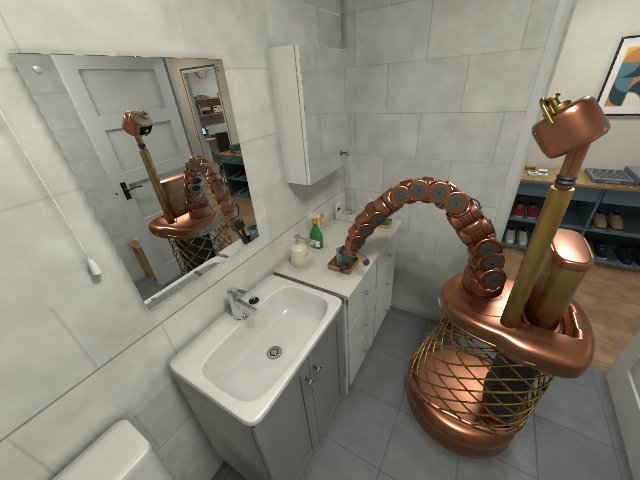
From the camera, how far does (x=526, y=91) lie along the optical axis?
1.247m

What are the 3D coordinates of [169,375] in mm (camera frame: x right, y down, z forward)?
(-568, 512, 1015)

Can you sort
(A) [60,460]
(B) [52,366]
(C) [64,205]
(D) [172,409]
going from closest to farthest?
(C) [64,205] → (B) [52,366] → (A) [60,460] → (D) [172,409]

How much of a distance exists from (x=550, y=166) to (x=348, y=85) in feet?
7.972

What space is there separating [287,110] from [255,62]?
0.209 m

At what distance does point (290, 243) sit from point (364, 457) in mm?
1184

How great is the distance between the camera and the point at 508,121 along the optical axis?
133.0 centimetres

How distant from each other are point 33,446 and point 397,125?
1939 mm

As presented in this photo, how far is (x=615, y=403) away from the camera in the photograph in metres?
1.507

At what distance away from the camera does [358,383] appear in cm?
173.3

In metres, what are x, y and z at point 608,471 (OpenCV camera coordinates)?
(1.374, 1.102, 1.280)

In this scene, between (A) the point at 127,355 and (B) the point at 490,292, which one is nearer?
(A) the point at 127,355

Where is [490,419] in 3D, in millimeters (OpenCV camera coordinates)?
(833, 876, 1312)

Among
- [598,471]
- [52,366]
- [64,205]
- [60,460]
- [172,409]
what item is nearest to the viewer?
[64,205]

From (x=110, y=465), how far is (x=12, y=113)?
0.921 meters

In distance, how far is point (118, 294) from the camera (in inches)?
31.54

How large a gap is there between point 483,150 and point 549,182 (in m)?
1.552

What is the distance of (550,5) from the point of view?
3.584 feet

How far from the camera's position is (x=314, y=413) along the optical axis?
1217mm

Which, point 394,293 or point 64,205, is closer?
point 64,205

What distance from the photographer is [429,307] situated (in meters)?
2.100

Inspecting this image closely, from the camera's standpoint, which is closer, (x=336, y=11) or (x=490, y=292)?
(x=490, y=292)

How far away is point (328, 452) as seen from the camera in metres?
1.422
